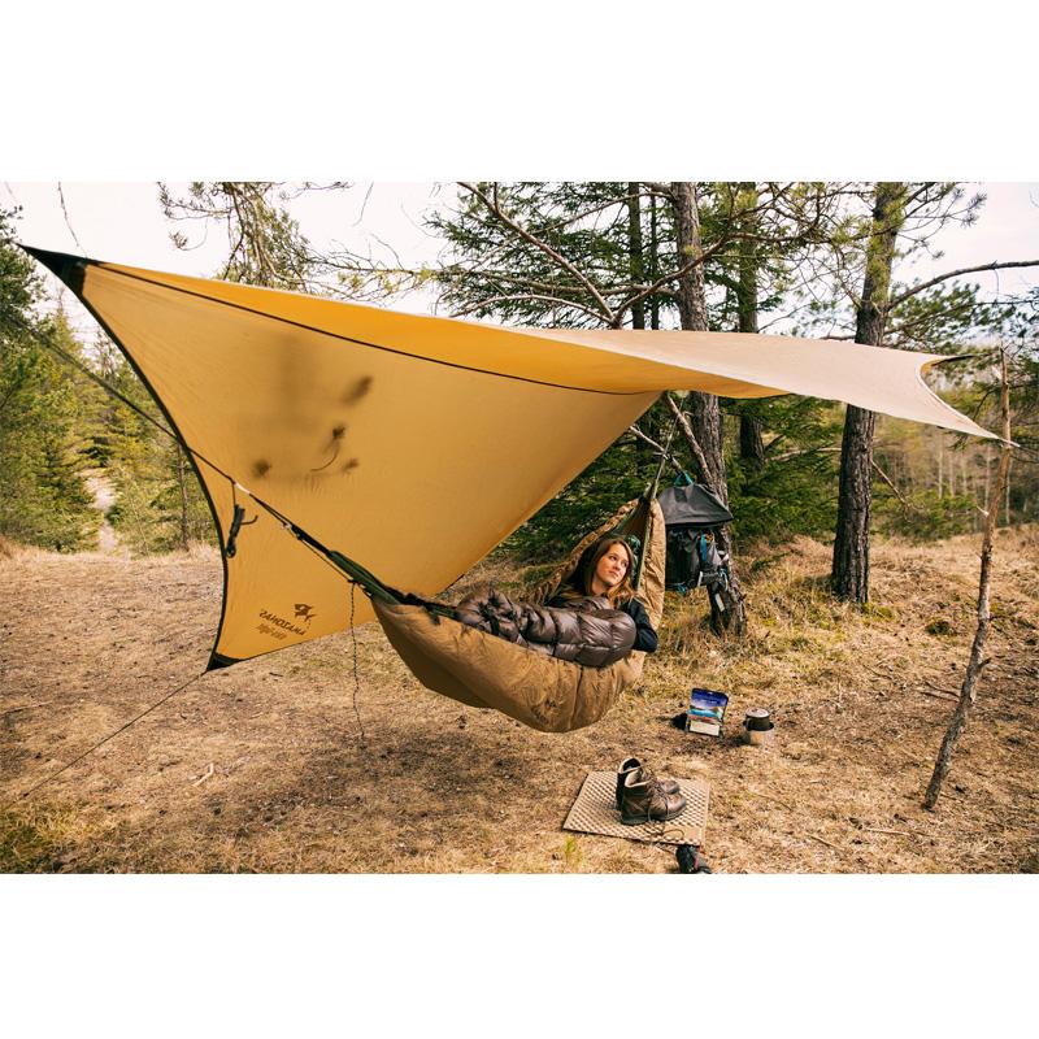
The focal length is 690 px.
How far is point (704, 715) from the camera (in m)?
2.758
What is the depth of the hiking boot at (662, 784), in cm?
218.0
